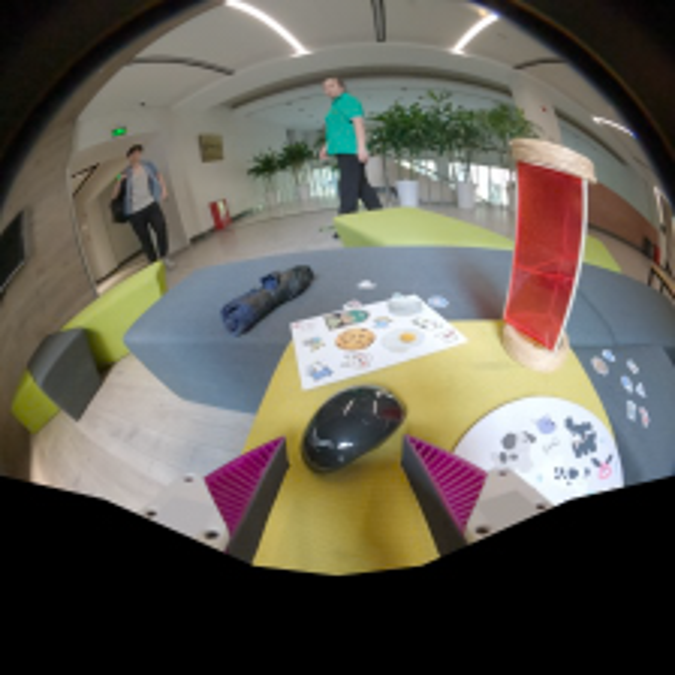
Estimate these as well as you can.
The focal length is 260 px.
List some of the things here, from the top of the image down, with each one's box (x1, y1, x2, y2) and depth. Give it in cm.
1. framed picture: [199, 136, 223, 163]; 392.4 cm
2. green potted plant: [277, 142, 316, 202]; 494.2 cm
3. green potted plant: [247, 151, 280, 205]; 506.8 cm
4. red fire extinguisher box: [211, 199, 232, 229]; 460.0 cm
5. lime green bench: [334, 208, 621, 271]; 96.4 cm
6. dark blue folded umbrella: [220, 265, 313, 334]; 48.2 cm
7. white sticker sheet: [289, 295, 467, 389]; 34.0 cm
8. black computer mouse: [301, 386, 404, 473]; 21.2 cm

